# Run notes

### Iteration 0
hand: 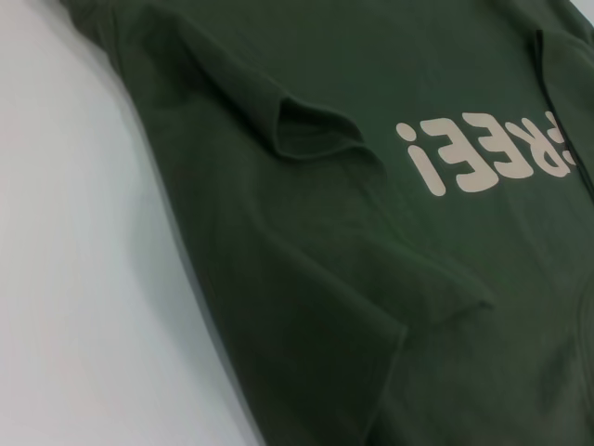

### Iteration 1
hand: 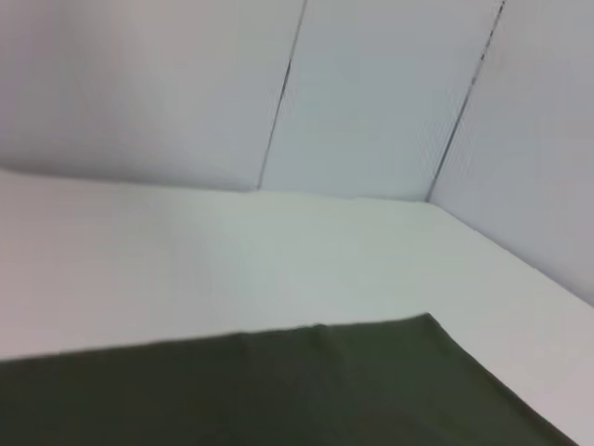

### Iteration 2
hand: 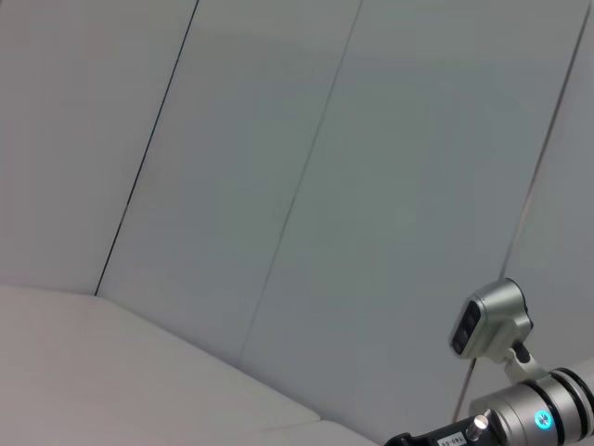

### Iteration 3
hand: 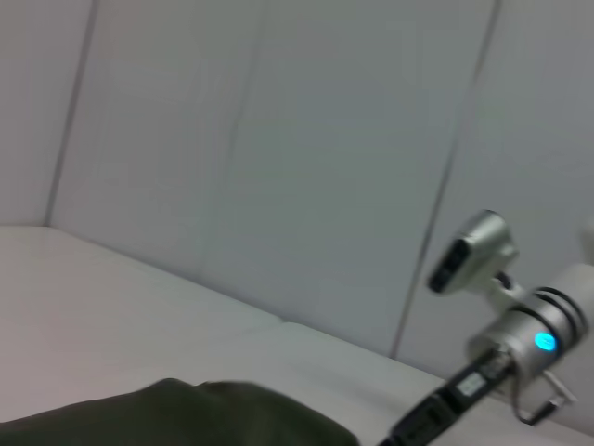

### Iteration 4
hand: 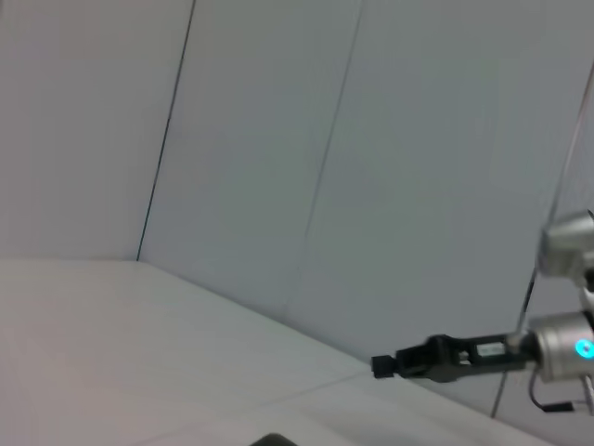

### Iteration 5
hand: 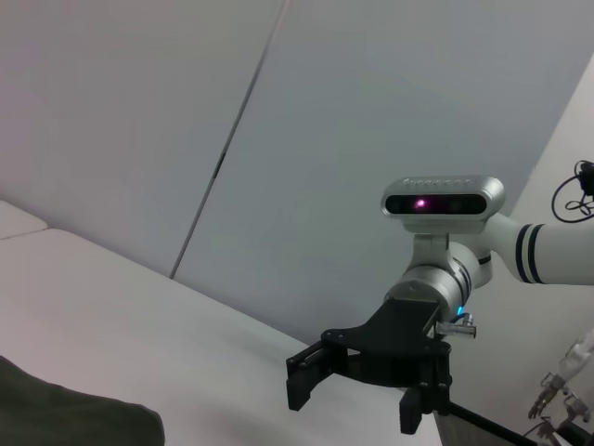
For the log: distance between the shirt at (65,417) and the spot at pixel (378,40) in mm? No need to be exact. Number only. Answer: 583
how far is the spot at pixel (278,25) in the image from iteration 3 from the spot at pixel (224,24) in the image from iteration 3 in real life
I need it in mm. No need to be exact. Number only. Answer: 111
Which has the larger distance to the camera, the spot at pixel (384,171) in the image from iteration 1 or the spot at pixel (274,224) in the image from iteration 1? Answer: spot at pixel (384,171) in the image from iteration 1
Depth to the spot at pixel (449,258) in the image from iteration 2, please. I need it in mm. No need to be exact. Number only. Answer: 859
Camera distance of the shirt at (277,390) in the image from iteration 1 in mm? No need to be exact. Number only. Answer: 462
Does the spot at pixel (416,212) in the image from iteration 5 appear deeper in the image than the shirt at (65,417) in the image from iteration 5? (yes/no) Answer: yes
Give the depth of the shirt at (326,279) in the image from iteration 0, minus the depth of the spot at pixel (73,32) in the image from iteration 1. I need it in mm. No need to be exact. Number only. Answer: -485
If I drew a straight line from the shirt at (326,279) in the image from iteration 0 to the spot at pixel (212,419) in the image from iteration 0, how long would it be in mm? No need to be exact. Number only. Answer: 61
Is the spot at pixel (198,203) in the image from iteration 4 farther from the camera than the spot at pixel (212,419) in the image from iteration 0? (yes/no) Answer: yes
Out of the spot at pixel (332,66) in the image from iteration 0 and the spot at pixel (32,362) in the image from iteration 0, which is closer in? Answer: spot at pixel (32,362) in the image from iteration 0
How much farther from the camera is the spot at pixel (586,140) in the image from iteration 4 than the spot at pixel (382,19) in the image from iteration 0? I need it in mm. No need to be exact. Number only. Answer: 389
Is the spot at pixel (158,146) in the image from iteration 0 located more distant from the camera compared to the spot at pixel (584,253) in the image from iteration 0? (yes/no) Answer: no
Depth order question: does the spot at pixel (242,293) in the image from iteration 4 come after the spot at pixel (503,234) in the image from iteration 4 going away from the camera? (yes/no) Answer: yes
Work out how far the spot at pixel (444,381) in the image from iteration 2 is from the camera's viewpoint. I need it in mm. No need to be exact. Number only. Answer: 826
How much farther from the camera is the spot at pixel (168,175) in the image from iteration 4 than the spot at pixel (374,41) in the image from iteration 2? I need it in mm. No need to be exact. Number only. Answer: 181
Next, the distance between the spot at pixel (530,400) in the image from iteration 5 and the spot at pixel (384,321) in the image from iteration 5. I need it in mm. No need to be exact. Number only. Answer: 2153
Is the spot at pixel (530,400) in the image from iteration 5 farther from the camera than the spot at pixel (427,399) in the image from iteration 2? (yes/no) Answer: yes
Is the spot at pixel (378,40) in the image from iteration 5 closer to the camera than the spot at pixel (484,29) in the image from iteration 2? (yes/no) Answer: yes
